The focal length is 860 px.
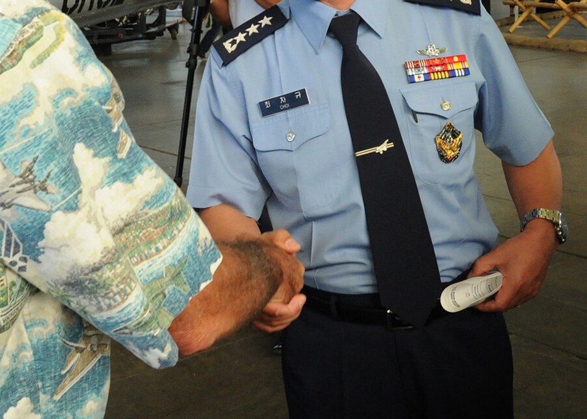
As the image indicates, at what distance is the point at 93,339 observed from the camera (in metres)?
1.16

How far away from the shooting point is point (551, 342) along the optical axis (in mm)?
3687

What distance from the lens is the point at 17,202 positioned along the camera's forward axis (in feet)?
3.00

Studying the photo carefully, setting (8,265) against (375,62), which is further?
(375,62)

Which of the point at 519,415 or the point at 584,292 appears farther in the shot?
the point at 584,292

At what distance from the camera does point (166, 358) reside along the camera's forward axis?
1081mm

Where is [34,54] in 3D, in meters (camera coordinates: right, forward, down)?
(-0.27, 0.90, -0.16)

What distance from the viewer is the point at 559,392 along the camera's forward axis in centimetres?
331

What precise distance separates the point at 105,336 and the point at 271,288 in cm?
24

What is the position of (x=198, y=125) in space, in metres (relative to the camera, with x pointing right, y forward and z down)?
(-0.20, 1.78, -0.18)

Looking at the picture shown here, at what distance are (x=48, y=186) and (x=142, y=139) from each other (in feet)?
21.6

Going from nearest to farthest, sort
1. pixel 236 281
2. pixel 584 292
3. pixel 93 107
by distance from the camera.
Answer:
1. pixel 93 107
2. pixel 236 281
3. pixel 584 292

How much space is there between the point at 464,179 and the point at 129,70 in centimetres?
1048

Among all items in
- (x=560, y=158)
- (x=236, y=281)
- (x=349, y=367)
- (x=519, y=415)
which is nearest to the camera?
(x=236, y=281)

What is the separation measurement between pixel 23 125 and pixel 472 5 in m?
1.22

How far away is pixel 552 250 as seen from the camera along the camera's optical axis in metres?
1.81

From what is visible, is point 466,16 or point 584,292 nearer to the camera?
point 466,16

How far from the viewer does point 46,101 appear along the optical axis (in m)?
0.90

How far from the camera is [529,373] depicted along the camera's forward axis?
3.45 m

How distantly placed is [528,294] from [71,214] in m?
1.11

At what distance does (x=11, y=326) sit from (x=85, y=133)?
0.86 feet

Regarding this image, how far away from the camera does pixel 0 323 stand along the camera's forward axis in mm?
1017

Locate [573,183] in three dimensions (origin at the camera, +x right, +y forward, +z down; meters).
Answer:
(1.90, 5.90, -0.18)
